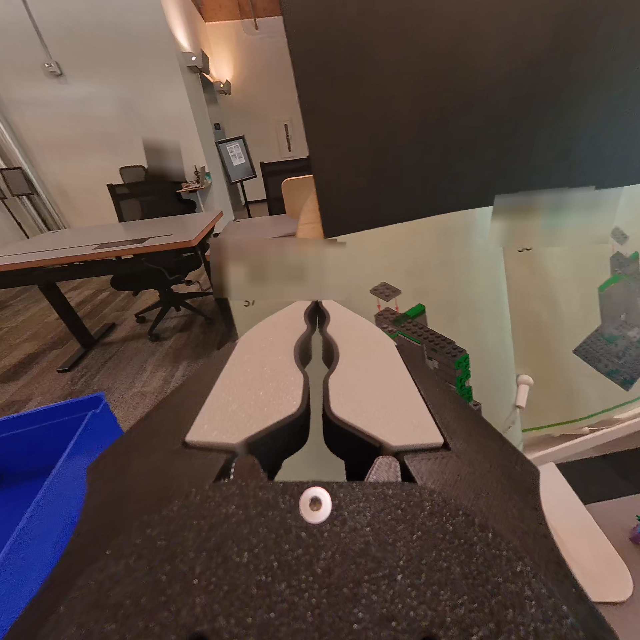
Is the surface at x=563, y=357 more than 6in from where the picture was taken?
Yes.
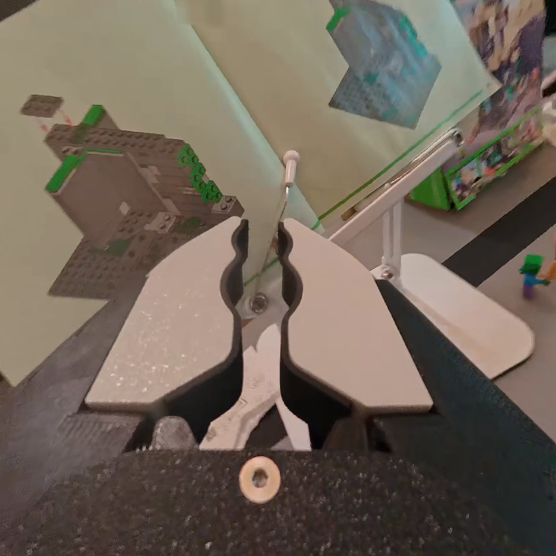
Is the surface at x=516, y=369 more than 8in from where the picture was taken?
Yes.
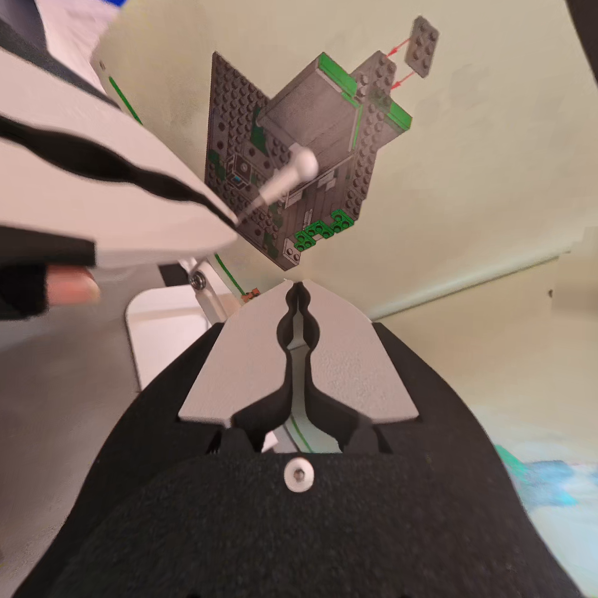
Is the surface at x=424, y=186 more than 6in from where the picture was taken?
No.
